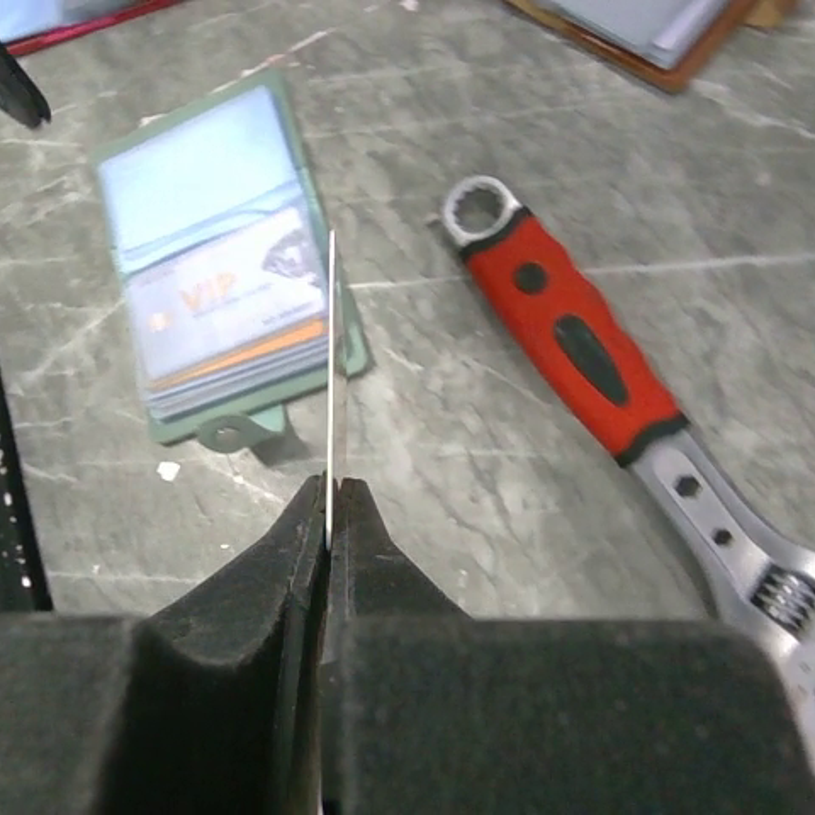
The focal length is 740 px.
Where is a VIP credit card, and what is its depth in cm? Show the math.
Position in the image: (236, 287)
Opposite edges: (133, 329), (317, 256)
Apparent size = √((317 - 133)² + (329 - 256)²) = 198 px
Real size ≈ 9.1 cm
Distance = focal length · real size / apparent size = 740 · 9.1 / 198 = 34.0 cm
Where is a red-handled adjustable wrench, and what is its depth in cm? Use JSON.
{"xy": [786, 593], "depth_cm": 24.5}
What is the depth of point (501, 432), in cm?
29.4
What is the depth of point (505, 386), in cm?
29.7
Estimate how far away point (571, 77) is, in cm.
31.7
